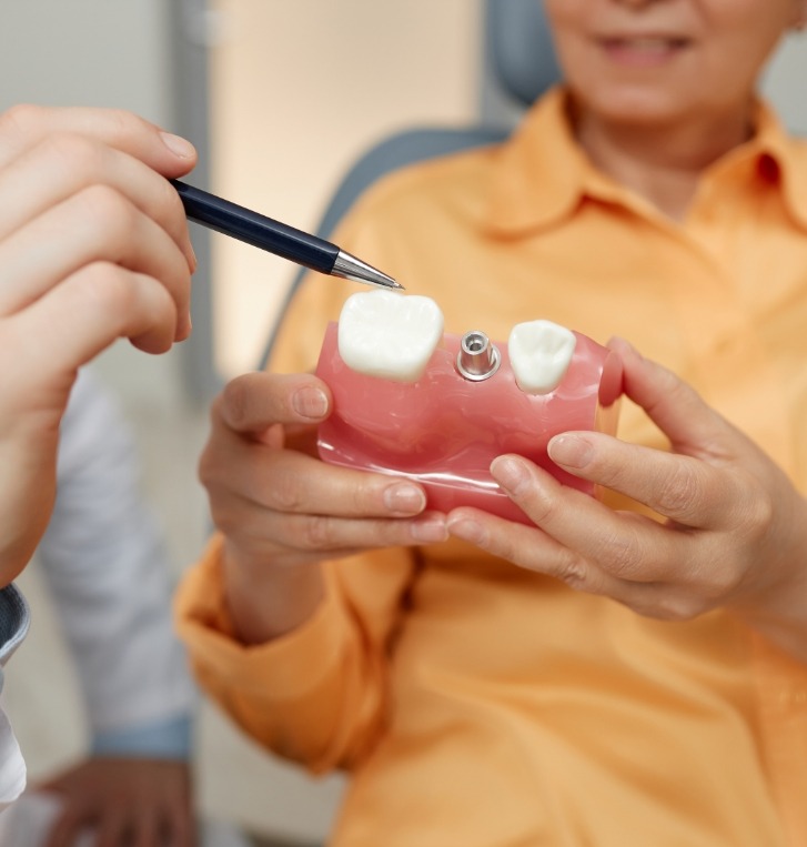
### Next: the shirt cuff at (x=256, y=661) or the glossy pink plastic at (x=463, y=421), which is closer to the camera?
the glossy pink plastic

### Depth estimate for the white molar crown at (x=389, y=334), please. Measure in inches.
21.7 inches

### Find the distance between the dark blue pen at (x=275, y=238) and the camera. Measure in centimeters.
55.0 centimeters

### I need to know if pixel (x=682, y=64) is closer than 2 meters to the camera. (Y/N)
Y

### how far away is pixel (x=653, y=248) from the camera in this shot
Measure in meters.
0.777 meters

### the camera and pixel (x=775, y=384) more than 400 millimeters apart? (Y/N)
Y

